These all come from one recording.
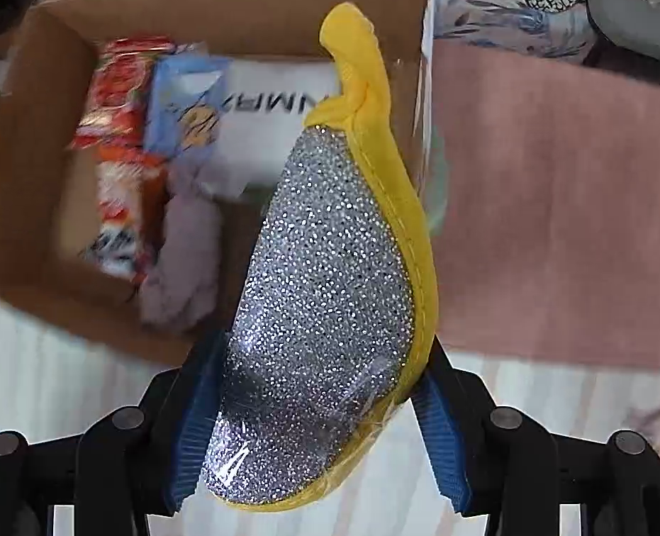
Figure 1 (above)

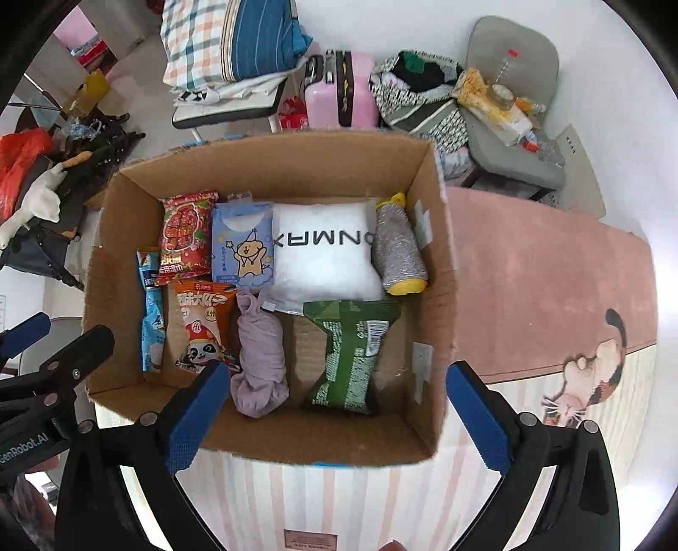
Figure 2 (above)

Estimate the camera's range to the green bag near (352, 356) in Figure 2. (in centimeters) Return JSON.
{"estimate_cm": 19.9}

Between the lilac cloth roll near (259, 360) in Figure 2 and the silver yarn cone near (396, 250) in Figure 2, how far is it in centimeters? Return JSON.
{"estimate_cm": 15.6}

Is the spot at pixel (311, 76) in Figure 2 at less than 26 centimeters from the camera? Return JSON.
{"estimate": false}

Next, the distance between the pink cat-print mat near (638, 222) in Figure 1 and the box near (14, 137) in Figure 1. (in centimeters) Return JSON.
{"estimate_cm": 52.8}

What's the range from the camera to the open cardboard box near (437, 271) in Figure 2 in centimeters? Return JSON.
{"estimate_cm": 18.9}

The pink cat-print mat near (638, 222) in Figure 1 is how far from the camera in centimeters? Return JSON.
{"estimate_cm": 28.7}

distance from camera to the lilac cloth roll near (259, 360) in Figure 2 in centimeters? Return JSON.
{"estimate_cm": 22.5}

